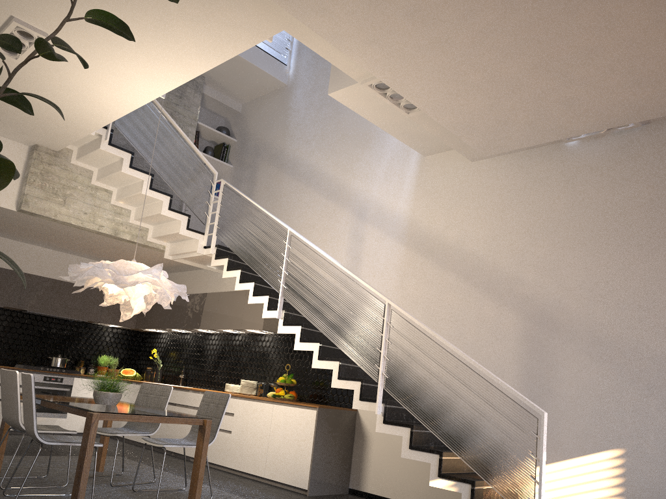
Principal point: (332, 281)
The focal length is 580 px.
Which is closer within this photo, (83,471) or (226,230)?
(83,471)

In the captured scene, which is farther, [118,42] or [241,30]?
[118,42]

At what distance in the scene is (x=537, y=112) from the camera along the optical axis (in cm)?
464

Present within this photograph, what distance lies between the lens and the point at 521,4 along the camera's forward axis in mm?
3451

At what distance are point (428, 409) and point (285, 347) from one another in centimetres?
305

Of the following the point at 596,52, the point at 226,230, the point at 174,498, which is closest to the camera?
the point at 596,52

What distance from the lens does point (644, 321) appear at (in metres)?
4.54

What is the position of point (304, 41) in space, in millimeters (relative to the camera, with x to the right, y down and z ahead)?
(-214, -1780, 4268)

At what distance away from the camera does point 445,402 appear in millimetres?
4519

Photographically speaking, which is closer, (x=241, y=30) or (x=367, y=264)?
(x=241, y=30)

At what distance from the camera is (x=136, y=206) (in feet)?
25.2

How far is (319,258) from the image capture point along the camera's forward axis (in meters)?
5.89

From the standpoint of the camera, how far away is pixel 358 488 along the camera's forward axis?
240 inches

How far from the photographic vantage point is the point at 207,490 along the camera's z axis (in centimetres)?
542

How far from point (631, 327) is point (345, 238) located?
11.3 ft

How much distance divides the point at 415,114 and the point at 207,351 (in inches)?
196

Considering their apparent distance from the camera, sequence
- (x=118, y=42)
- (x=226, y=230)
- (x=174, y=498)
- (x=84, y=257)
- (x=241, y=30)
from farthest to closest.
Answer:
(x=84, y=257) > (x=226, y=230) > (x=174, y=498) > (x=118, y=42) > (x=241, y=30)

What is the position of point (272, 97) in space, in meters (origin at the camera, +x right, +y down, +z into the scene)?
(-0.92, -2.81, 8.82)

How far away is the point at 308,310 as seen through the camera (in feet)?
19.1

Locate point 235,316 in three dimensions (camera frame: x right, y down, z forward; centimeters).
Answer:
(-130, 47, 766)

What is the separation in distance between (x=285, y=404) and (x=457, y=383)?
2.41 m

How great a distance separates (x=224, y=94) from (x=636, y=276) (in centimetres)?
679

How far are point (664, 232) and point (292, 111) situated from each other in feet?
17.8
